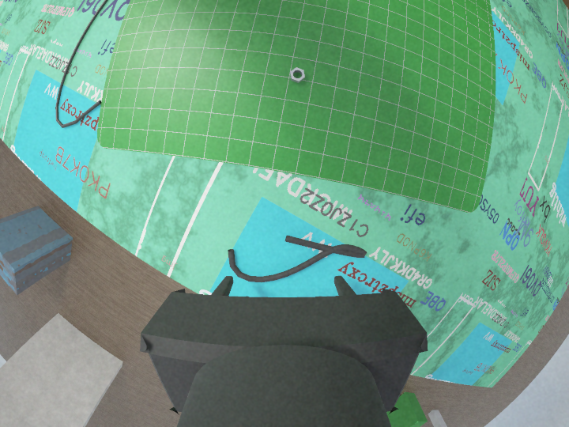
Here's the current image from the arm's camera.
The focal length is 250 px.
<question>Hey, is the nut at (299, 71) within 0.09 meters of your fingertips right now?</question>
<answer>nope</answer>
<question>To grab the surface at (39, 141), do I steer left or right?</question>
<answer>left</answer>
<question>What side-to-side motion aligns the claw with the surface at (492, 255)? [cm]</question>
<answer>right by 23.0</answer>
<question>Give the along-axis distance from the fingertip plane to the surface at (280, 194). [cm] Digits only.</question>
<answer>2.8</answer>
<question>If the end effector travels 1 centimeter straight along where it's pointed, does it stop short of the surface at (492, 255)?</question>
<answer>yep</answer>
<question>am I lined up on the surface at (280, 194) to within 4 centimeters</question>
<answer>nope</answer>
